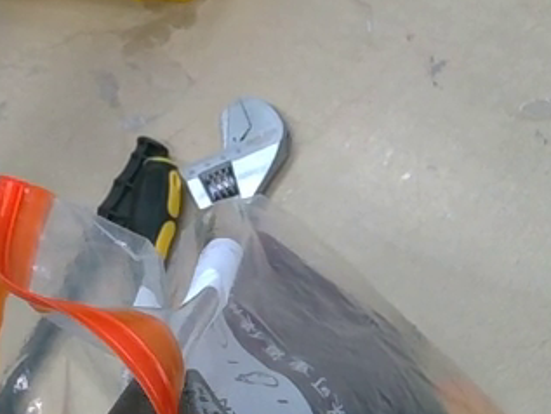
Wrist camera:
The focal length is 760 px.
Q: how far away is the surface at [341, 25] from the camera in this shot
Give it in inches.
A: 18.7 in
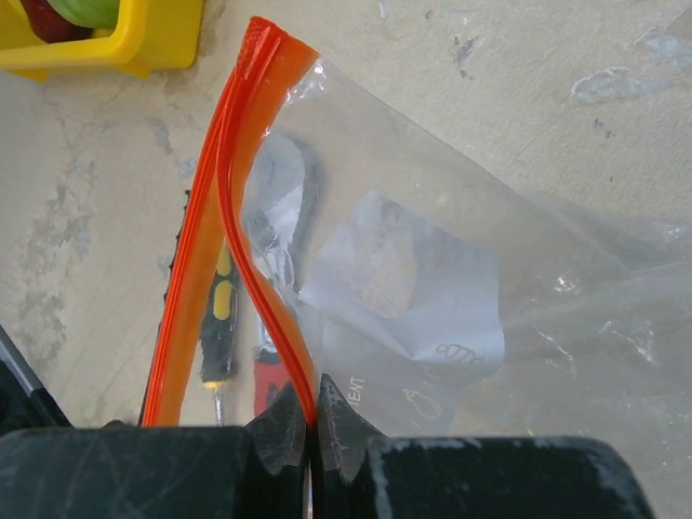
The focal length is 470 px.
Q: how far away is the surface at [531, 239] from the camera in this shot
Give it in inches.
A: 8.0 in
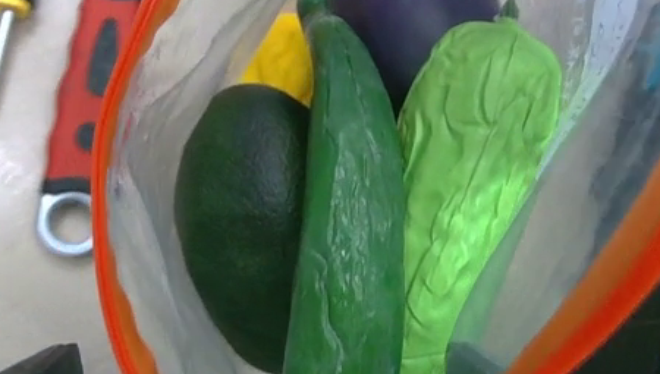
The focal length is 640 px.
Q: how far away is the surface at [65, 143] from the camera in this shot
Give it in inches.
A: 11.1 in
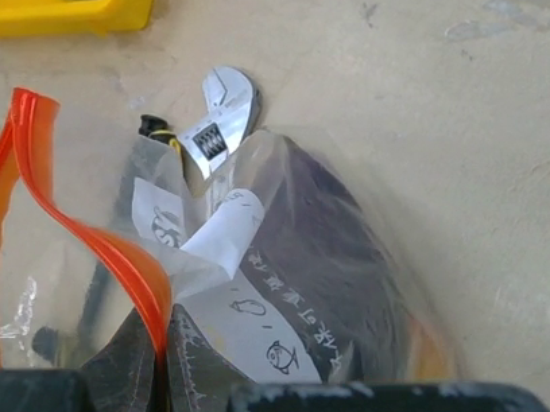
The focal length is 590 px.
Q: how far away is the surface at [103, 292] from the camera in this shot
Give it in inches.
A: 17.0 in
